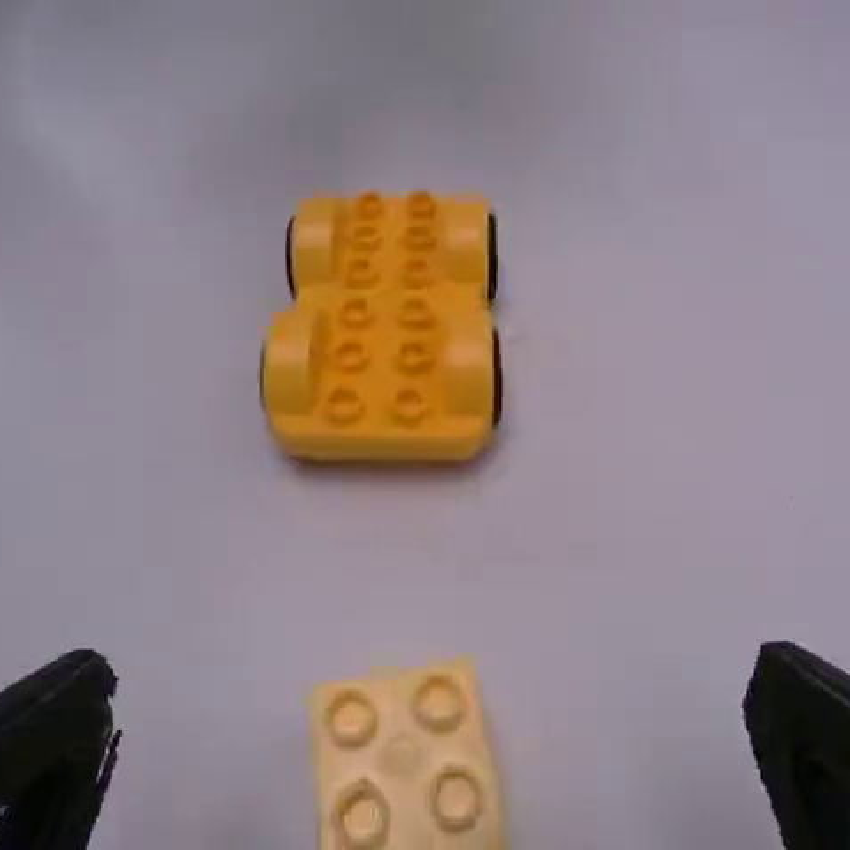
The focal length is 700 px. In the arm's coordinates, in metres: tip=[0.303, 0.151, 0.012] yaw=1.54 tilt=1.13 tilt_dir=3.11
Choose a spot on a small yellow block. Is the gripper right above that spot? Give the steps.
Small yellow block: pixel (411, 764)
Where the gripper would land: (434, 758)
Offset right in the picture ≈ -0.004 m
Offset up in the picture ≈ -0.001 m
Picture right, in the arm's axes = (cos(yaw), sin(yaw)) = (cos(1.54), sin(1.54)) = (0.031, 1.000)
Picture up, in the arm's axes = (-sin(yaw), cos(yaw)) = (-1.000, 0.031)
Move = offset right · picture right + offset up · picture up = -0.004 · (0.031, 1.000) + (-0.001) · (-1.000, 0.031) = (0.001, -0.004) m
Goal = tip + move = (0.303, 0.151) + (0.001, -0.004) = (0.304, 0.147) m
Distance to move = √(0.001² + (-0.004)²) = 0.004 m
Lined up (within 0.02 m)? 0.004 < 0.02, so yes
